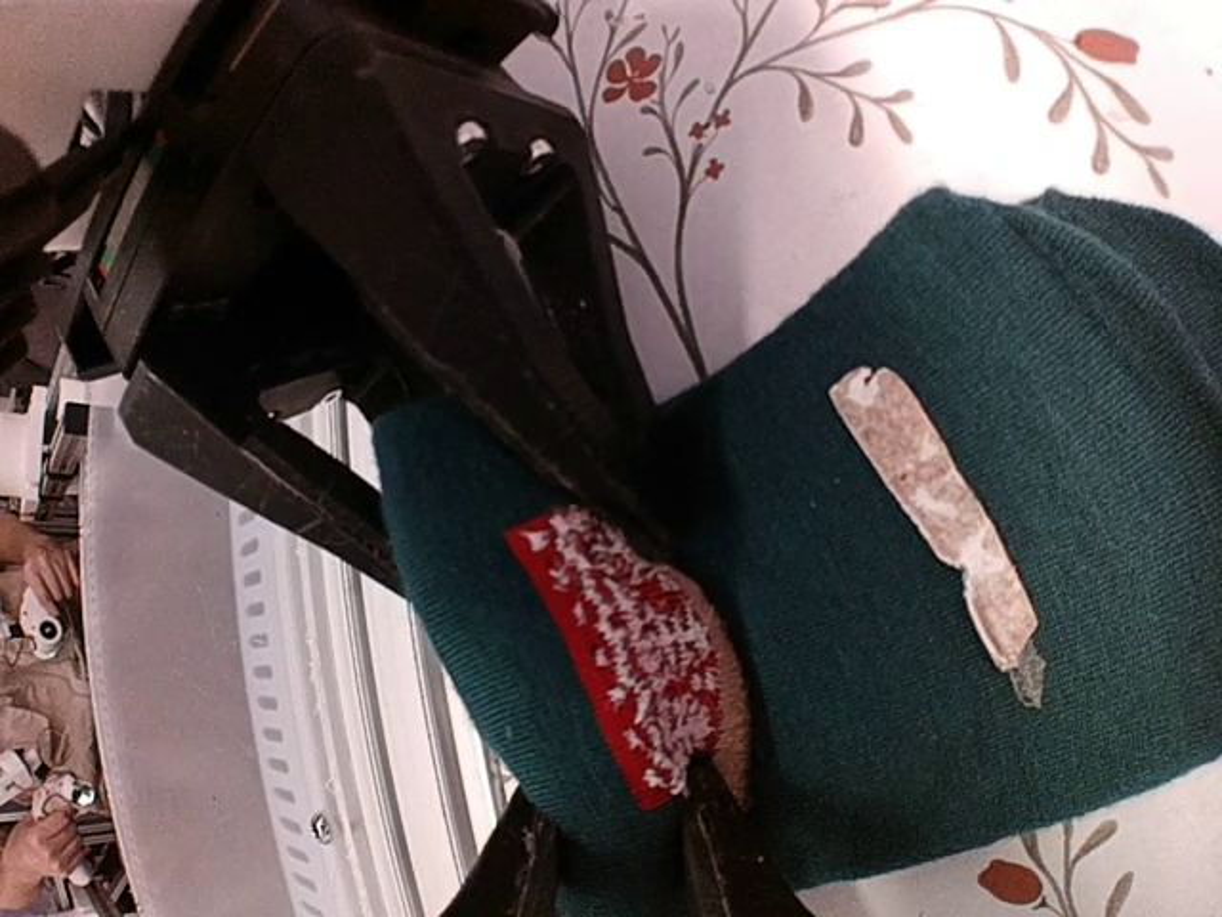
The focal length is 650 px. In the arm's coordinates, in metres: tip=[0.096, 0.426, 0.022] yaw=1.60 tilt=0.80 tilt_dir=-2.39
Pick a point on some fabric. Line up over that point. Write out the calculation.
Fabric: at (1051, 325)
Where the gripper would land: (646, 773)
Gap right in the picture ~ 0.065 m
Gap up in the picture ~ 0.064 m
Picture right, in the arm's axes = (cos(yaw), sin(yaw)) = (cos(1.60), sin(1.60)) = (-0.029, 1.000)
Picture up, in the arm's axes = (-sin(yaw), cos(yaw)) = (-1.000, -0.029)
Move = gap right * picture right + gap up * picture up = 0.065 * (-0.029, 1.000) + 0.064 * (-1.000, -0.029) = (-0.066, 0.063) m
Target = tip + move = (0.096, 0.426) + (-0.066, 0.063) = (0.030, 0.489) m
Distance to move = sqrt((-0.066)**2 + 0.063**2) = 0.091 m
Lined up before moving (within 0.02 m)? 0.091 >= 0.02, so no
